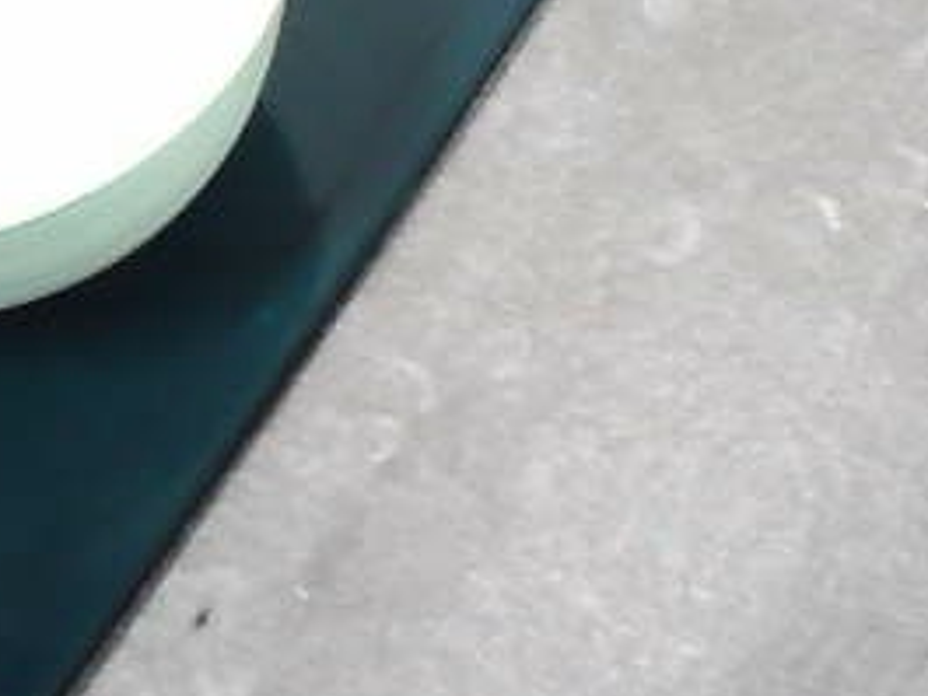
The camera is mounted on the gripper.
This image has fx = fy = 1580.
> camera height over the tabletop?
It's 10.1 in up.
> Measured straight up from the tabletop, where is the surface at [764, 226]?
Its height is 0.0 in.
